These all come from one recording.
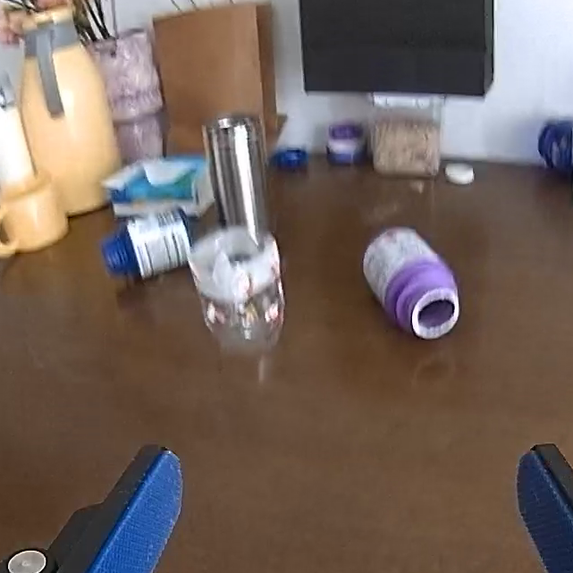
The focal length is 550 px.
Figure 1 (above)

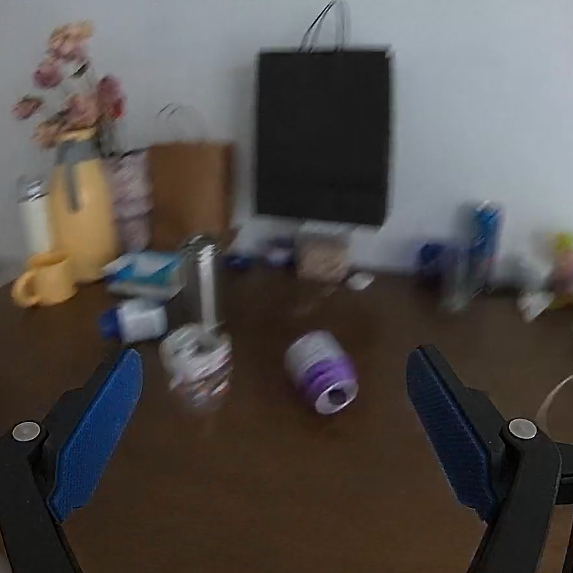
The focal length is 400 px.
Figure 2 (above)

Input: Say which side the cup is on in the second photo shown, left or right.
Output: left
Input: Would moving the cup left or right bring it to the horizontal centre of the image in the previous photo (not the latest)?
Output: right
